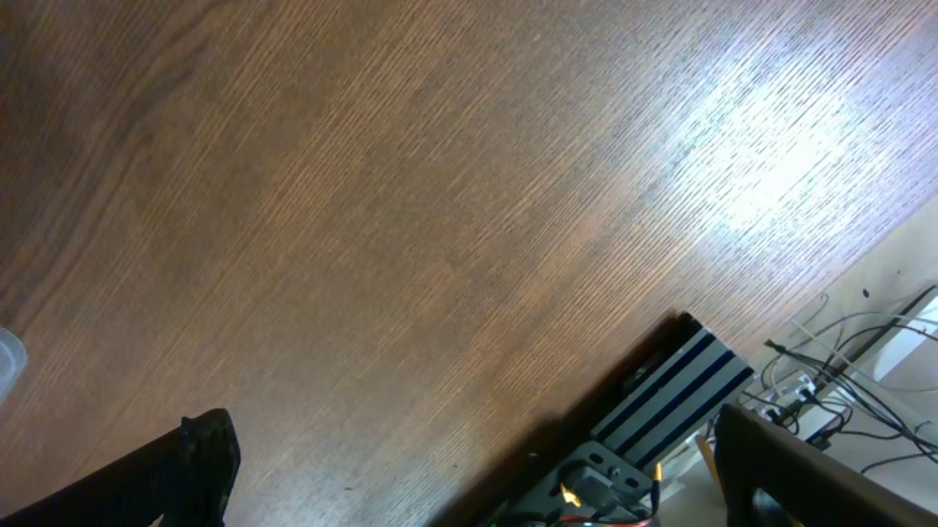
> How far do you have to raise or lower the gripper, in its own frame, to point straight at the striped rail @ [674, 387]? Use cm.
down by 12.7 cm
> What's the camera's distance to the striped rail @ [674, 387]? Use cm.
about 30.1 cm
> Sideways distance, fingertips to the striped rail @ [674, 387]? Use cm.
right by 13.3 cm
